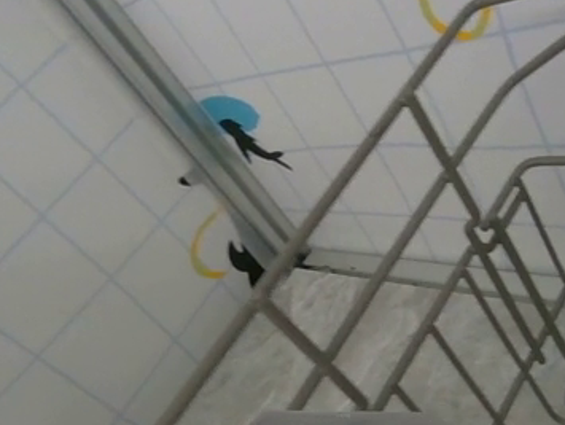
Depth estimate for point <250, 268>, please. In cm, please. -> around 67.5 cm
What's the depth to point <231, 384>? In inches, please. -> around 22.0 in
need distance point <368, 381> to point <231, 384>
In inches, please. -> around 5.9 in
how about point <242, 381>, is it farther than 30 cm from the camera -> yep
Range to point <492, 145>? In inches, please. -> around 16.0 in
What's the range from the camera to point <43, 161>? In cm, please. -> around 54.4 cm
